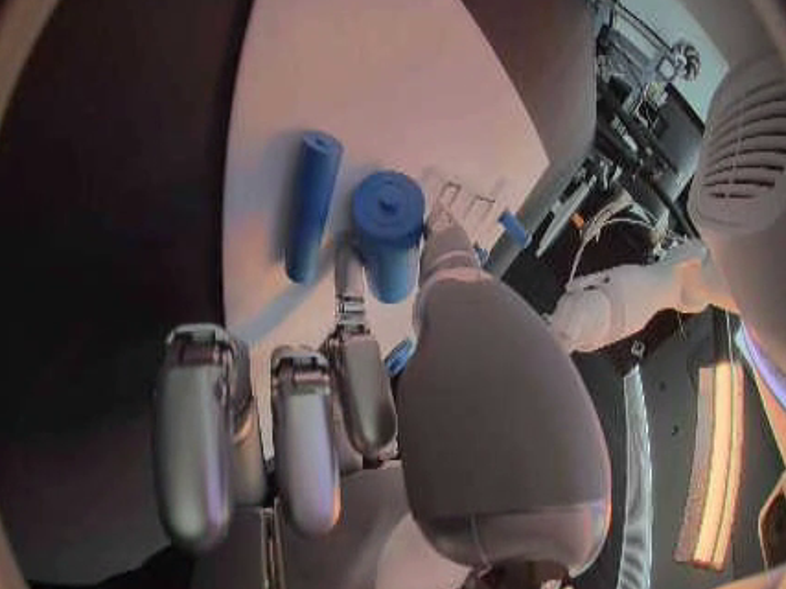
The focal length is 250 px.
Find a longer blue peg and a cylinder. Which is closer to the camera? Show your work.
Longer blue peg: pixel (312, 207), depth ≈ 8.0 cm
Cylinder: pixel (387, 232), depth ≈ 11.2 cm
Comparison: 8.0 < 11.2
Closer to the camera: longer blue peg
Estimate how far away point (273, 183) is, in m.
0.080
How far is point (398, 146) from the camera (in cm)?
11.1
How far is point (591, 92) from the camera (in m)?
0.238
